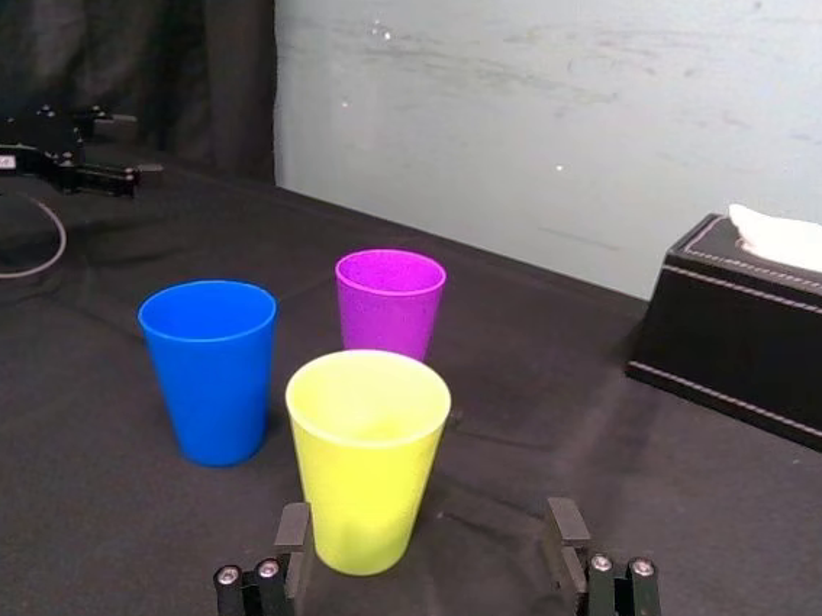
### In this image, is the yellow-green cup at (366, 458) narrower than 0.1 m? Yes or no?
yes

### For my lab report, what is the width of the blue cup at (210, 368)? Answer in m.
The blue cup at (210, 368): about 0.06 m.

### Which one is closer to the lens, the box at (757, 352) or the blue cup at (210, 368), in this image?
The blue cup, by the look of it.

